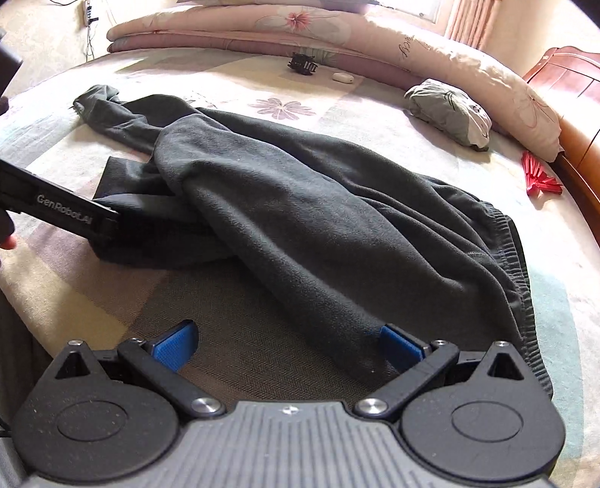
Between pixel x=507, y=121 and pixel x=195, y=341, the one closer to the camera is pixel x=195, y=341.
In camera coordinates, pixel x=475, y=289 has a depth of 177 millimeters.
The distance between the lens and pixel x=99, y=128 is 314 millimeters.
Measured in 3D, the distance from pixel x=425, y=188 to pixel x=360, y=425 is 250 millimeters.
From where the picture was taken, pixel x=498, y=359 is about 70 millimeters away.
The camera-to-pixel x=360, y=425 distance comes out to 50 millimeters.
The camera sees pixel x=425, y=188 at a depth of 254 millimeters.
